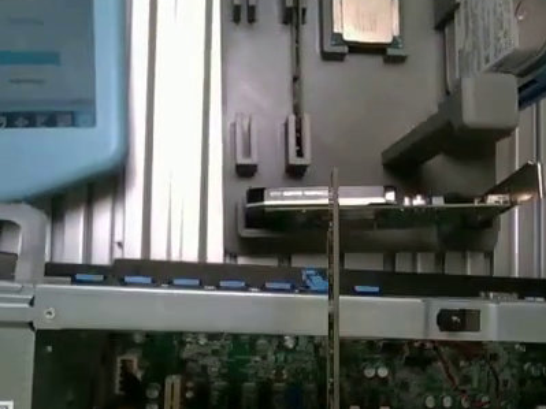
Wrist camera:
- Camera-to-point at column 453, row 322 range?
- Around 22.2 cm.
- what is distance of the point at column 266, row 130 to the camera
- Close to 39.6 cm.
- Tell me how far into the scene the grey tray at column 270, row 77 sits, measured from the camera.
- 40.2 cm from the camera.
